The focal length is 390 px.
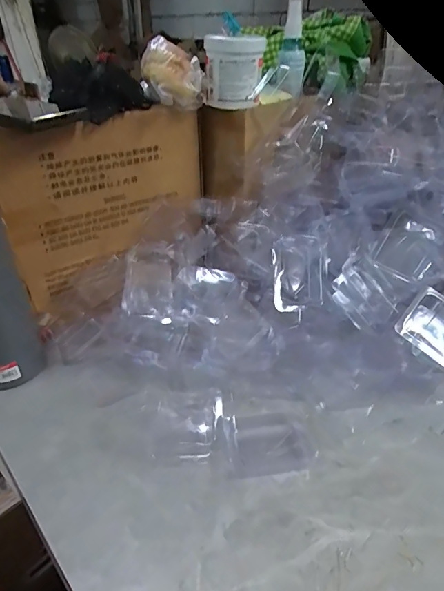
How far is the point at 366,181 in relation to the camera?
50.2 cm

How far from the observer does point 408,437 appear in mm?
413

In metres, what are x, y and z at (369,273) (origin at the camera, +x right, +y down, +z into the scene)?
(0.185, -0.027, 0.483)

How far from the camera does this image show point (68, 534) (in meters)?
0.33

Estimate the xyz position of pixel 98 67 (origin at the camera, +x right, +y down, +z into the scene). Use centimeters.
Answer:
(-14.8, -27.4, 46.2)

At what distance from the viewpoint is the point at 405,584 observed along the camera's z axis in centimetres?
30.1

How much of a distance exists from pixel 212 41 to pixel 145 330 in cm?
37.5

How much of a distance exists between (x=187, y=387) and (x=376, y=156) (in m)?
0.37

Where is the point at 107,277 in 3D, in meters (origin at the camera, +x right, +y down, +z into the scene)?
(-0.170, -0.026, 0.575)

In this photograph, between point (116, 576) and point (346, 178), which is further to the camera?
point (346, 178)

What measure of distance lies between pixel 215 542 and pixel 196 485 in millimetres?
52

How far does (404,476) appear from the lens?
377mm

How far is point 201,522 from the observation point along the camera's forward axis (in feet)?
1.11

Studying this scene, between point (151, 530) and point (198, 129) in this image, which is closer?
point (151, 530)

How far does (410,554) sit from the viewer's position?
320 mm

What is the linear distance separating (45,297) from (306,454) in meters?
0.40

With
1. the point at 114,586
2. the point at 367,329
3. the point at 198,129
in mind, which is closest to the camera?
the point at 114,586

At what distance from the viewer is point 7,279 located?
48.1cm

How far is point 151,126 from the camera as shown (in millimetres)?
508

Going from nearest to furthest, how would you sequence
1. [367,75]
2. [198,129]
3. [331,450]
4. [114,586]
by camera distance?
1. [114,586]
2. [331,450]
3. [198,129]
4. [367,75]

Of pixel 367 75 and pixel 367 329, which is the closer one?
pixel 367 329

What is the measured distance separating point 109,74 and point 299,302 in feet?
1.15

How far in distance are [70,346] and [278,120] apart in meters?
0.42
